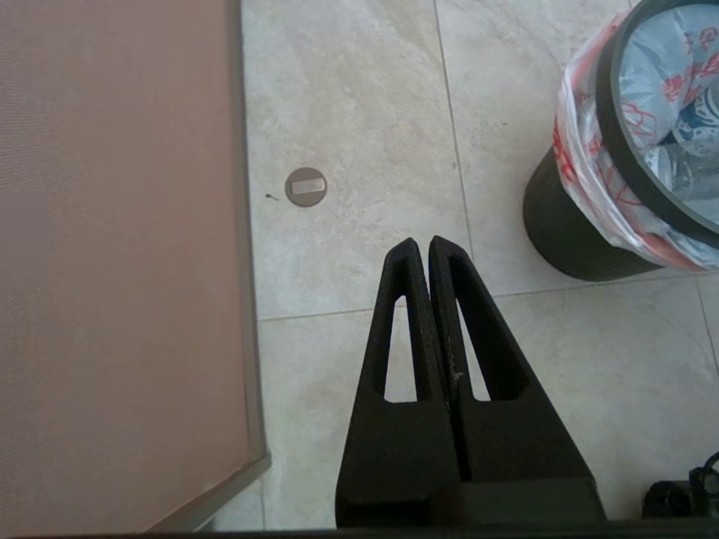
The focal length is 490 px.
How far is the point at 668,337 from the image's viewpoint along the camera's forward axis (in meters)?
0.64

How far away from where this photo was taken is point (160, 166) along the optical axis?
0.45 meters

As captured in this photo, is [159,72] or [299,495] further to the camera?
[299,495]

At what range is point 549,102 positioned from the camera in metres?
0.74

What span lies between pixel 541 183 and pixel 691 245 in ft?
0.79

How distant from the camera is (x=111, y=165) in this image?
1.247 ft

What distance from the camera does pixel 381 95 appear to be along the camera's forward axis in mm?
742

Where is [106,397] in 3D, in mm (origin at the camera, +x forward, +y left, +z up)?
(346, 177, -89)

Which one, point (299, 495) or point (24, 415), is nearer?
point (24, 415)

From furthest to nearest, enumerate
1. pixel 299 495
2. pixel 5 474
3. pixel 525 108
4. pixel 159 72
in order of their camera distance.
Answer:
pixel 525 108
pixel 299 495
pixel 159 72
pixel 5 474

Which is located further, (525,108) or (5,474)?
(525,108)

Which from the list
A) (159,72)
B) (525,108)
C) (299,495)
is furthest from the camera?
(525,108)

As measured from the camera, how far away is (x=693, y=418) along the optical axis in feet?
2.02

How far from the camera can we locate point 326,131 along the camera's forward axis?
0.73m

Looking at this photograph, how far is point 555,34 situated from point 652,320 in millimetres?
469

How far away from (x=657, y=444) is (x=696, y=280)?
230 millimetres

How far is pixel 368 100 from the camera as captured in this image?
740 mm

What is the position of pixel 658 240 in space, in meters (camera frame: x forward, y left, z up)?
(0.387, -0.243, 0.024)

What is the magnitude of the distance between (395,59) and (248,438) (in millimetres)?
584

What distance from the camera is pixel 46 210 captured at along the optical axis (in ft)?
1.03

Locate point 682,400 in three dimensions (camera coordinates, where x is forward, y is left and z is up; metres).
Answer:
(0.621, -0.426, -0.174)

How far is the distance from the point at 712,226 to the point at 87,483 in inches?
18.58

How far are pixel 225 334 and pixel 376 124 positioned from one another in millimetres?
385
